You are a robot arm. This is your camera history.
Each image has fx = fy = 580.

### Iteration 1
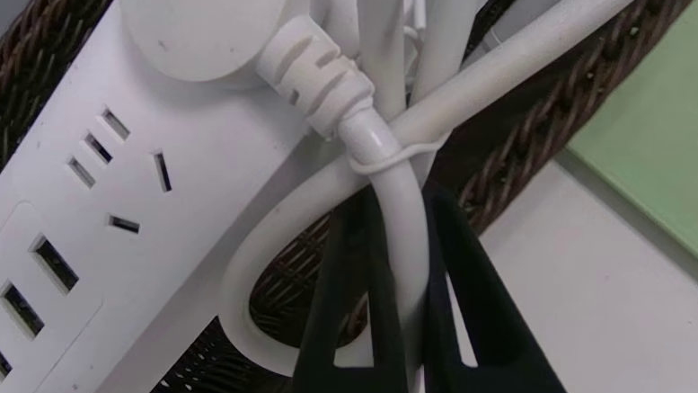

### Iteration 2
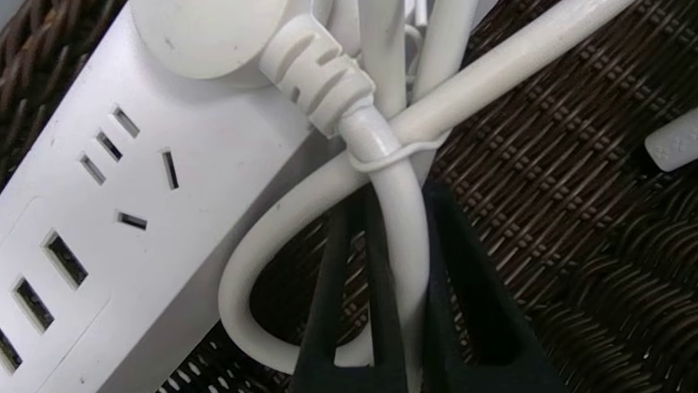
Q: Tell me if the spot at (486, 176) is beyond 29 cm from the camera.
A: no
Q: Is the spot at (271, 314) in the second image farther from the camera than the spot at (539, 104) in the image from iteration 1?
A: yes
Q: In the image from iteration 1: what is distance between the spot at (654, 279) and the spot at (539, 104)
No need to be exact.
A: 13 cm
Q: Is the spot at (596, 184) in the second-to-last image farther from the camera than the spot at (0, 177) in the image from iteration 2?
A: yes
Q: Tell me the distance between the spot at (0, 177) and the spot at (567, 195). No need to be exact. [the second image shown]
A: 19 cm
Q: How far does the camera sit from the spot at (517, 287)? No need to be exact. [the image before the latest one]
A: 29 cm
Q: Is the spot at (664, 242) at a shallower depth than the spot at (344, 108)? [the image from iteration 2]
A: no
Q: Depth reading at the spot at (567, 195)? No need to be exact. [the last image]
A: 20 cm
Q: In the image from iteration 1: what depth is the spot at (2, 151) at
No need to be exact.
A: 26 cm
